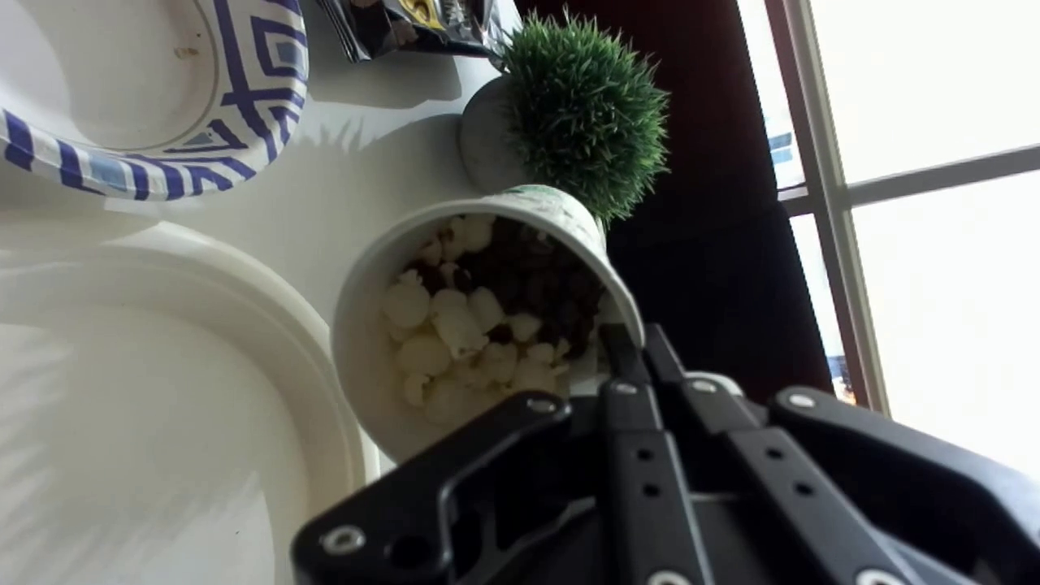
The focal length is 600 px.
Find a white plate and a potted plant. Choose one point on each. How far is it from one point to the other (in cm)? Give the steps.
White plate: pixel (185, 444), depth ≈ 23.2 cm
Potted plant: pixel (561, 128), depth ≈ 33.6 cm
Gap in the image plane ≈ 21.6 cm
Depth gap = 33.6 - 23.2 = 10.4 cm
Straight-line distance = sqrt(gap in the image plane^2 + depth gap^2) = sqrt(21.6^2 + 10.4^2) = 24.0 cm
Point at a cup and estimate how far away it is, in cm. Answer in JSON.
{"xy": [409, 433], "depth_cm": 18.5}
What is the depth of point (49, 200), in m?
0.192
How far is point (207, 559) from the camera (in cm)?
23.6
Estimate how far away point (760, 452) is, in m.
0.098
